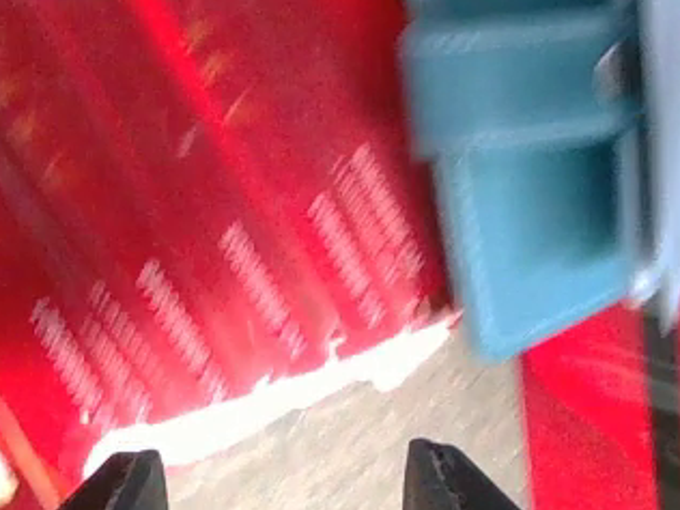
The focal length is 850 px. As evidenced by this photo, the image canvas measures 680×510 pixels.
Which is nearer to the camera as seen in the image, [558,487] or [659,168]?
[659,168]

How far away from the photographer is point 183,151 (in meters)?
0.141

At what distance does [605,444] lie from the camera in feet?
0.677

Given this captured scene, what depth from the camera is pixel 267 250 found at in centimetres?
15.1

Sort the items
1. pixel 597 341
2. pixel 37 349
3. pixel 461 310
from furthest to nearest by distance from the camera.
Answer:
pixel 597 341 → pixel 461 310 → pixel 37 349

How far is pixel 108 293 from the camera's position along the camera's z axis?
0.139m

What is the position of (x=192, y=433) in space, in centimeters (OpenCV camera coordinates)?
(-2.6, 3.1, 15.1)

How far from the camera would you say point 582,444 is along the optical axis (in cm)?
20.3

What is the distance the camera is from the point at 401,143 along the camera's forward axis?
0.527ft

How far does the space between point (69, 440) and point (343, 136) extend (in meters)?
0.071

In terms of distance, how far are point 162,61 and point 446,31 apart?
0.048 metres

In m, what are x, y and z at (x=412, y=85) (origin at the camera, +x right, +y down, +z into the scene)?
(0.012, -0.029, 0.142)

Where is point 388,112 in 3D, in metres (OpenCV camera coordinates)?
(0.009, -0.027, 0.158)

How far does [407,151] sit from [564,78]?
0.032 m

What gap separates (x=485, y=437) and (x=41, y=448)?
9.6 cm

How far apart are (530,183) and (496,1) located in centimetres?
3.4

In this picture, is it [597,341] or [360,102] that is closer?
[360,102]

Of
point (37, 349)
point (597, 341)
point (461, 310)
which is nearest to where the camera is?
point (37, 349)

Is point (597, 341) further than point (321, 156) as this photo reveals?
Yes

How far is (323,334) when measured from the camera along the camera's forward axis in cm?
15.9

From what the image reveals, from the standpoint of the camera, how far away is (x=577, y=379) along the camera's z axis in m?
0.199

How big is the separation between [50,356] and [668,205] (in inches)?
4.13

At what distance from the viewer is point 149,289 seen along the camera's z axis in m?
0.142
